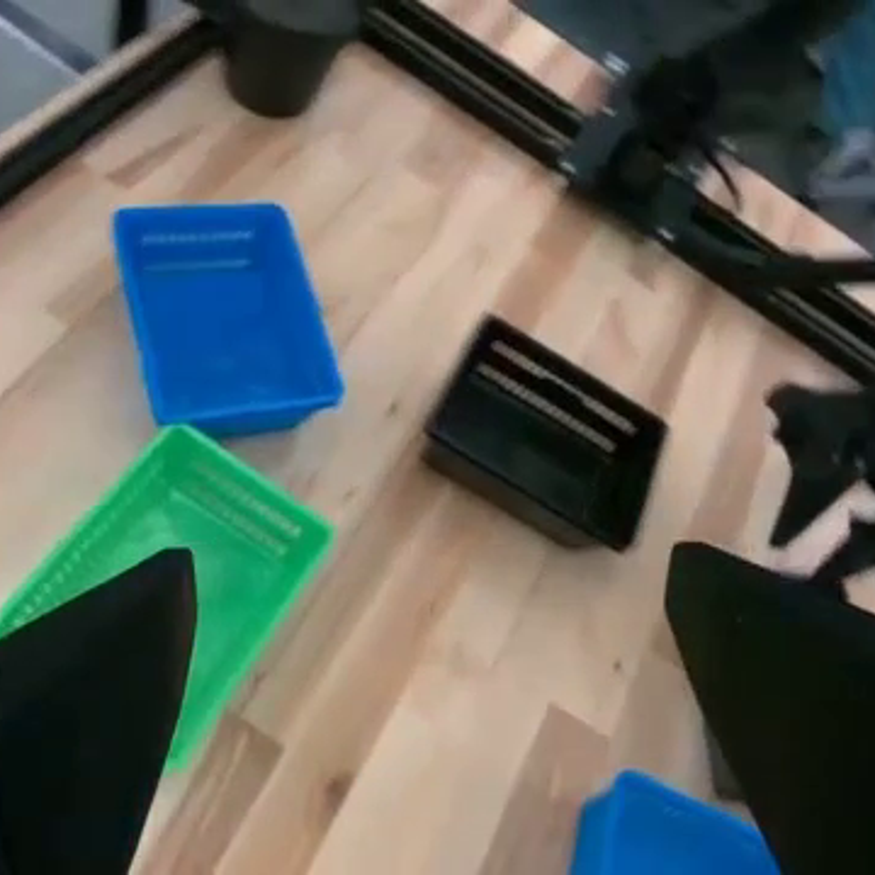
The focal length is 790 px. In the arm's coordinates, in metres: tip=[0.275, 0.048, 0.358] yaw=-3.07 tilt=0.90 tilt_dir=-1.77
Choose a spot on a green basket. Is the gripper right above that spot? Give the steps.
Green basket: at (193, 501)
Going straight down, the gripper lands at: (159, 800)
Gap right in the image: about 0.000 m
Gap up in the image: about 0.168 m
Image right, in the arm's axes = (cos(yaw), sin(yaw)) = (cos(-3.07), sin(-3.07)) = (-0.997, -0.072)
Image up, in the arm's axes = (-sin(yaw), cos(yaw)) = (0.072, -0.997)
Move = gap right * image right + gap up * image up = 0.000 * (-0.997, -0.072) + 0.168 * (0.072, -0.997) = (0.012, -0.167) m
New position = tip + move = (0.275, 0.048) + (0.012, -0.167) = (0.287, -0.119) m
Length of the move = sqrt(0.012^2 + (-0.167)^2) = 0.167 m
Lined up (within 0.02 m)? 0.167 >= 0.02, so no
